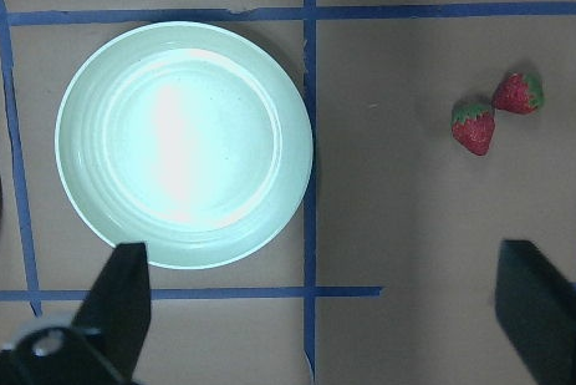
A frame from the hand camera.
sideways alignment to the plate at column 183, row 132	left 0.095 m
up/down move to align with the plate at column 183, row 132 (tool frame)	down 0.037 m
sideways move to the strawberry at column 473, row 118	right 0.128 m
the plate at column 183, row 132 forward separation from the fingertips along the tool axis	0.302 m
